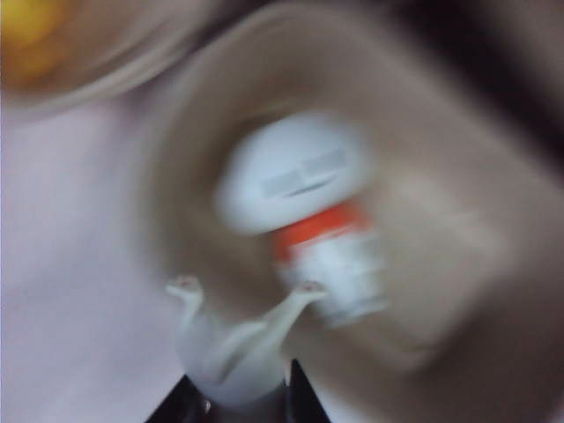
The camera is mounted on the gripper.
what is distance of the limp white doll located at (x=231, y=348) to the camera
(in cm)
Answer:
~8.9 centimetres
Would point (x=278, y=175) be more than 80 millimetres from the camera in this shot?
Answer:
yep
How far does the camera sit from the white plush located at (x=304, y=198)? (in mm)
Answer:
~154 millimetres
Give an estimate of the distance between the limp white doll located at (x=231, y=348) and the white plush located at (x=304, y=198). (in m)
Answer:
~0.076 metres
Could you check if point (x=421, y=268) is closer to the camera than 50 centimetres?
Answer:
yep
